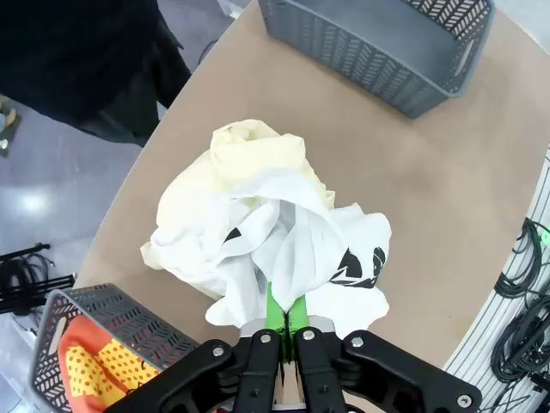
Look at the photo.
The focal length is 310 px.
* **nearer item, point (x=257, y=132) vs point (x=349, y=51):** point (x=349, y=51)
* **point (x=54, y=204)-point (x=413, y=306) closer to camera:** point (x=413, y=306)
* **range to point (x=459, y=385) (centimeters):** 7.1
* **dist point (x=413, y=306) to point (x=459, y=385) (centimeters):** 39.1
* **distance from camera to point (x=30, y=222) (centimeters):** 138.3
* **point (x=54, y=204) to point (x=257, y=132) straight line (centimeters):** 150.1
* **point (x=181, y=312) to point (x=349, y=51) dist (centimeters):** 43.3
